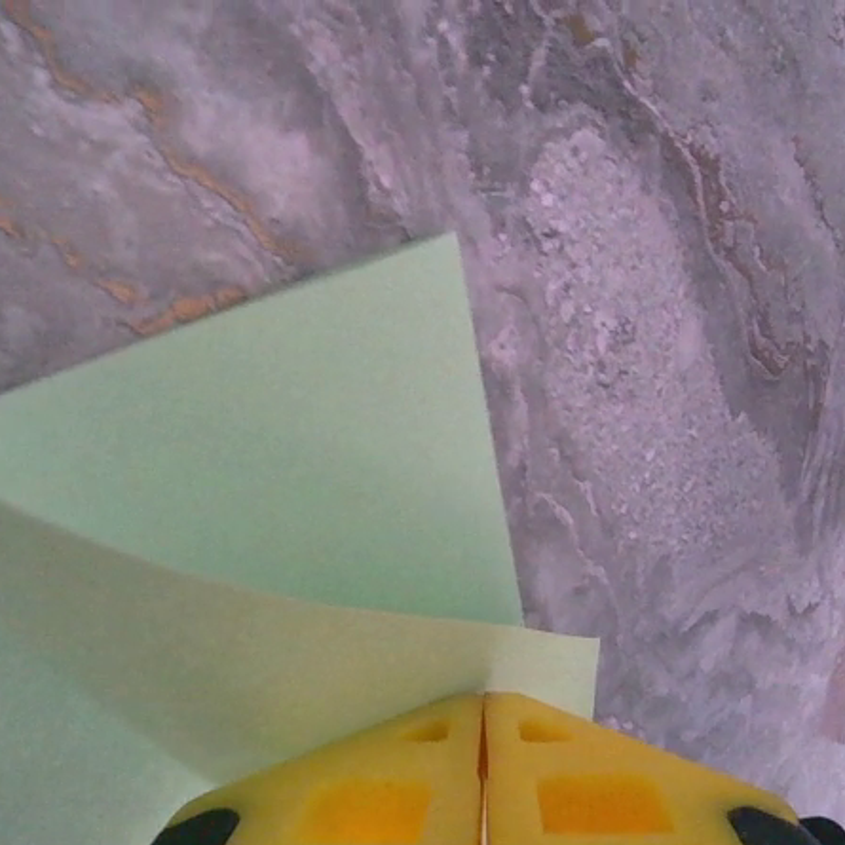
Operator: How should I move, left or right, to get my gripper in line with the thin pale green paper sheet @ column 295, row 447?
Robot: left
Operator: Going 30 millimeters along the direction the fingers point: short of the thin pale green paper sheet @ column 295, row 447 still? Yes or no?
Robot: no
